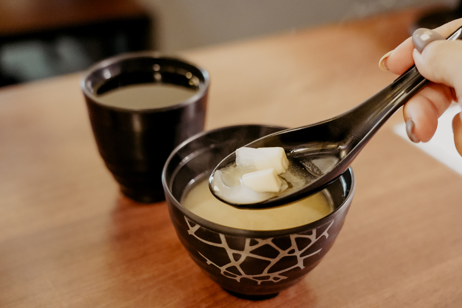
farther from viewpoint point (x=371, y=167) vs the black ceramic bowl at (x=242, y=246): point (x=371, y=167)
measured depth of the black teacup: 0.377m
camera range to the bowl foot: 0.349m
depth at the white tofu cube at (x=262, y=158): 0.336m
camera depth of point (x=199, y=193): 0.378m
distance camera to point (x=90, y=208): 0.424m
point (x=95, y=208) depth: 0.425m
